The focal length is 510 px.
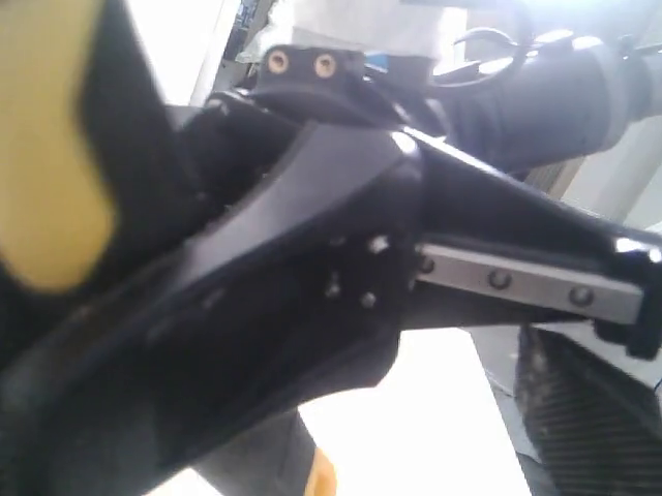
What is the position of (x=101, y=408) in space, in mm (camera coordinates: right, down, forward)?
(-38, 31, 86)

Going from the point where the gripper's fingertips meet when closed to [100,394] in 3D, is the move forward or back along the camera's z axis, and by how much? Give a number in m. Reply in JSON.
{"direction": "back", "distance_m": 0.036}

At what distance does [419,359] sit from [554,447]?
1.872ft

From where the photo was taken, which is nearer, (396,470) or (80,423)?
(80,423)

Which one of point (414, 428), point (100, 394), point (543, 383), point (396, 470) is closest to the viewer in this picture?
point (100, 394)

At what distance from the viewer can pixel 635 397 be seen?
84mm

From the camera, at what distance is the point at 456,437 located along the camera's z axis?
53.7 cm

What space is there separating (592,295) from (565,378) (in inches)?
0.69

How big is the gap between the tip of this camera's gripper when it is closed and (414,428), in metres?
0.445

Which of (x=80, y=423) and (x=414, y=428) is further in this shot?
(x=414, y=428)

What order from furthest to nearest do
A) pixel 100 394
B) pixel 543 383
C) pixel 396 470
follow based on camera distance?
pixel 396 470
pixel 543 383
pixel 100 394

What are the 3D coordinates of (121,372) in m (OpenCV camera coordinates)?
(-0.035, 0.025, 0.086)

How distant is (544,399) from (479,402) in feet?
1.842

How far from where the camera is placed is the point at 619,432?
8.2cm

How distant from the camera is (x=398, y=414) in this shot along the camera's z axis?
52.8 centimetres

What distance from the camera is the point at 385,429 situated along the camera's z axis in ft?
1.637

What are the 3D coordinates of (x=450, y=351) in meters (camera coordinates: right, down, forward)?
(0.169, 0.177, 0.713)

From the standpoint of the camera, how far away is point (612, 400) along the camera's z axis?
0.276 ft

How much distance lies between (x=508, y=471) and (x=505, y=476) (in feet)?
0.037

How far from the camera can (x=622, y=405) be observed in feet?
0.269

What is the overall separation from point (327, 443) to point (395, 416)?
104mm

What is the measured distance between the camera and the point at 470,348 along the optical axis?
74.8 cm

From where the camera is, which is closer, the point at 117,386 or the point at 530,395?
the point at 117,386

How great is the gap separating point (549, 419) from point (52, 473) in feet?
0.300

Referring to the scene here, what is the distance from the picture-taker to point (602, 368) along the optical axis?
0.095 m

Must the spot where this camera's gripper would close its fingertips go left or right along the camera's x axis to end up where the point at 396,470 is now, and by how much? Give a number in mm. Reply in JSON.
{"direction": "right", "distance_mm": 58}

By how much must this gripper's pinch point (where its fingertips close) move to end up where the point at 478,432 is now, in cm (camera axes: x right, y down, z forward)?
(16.2, 19.6, 44.2)
